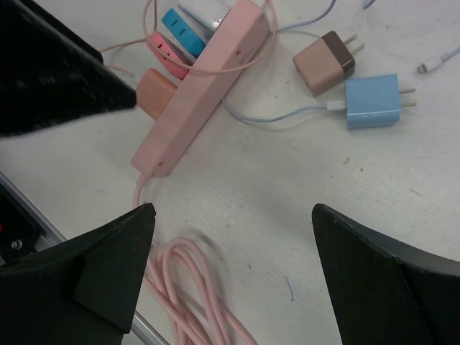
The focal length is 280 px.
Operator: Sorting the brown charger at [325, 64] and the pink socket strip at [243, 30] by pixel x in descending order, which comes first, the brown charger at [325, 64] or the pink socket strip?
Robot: the brown charger
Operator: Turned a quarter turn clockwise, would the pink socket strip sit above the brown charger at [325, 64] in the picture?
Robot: yes
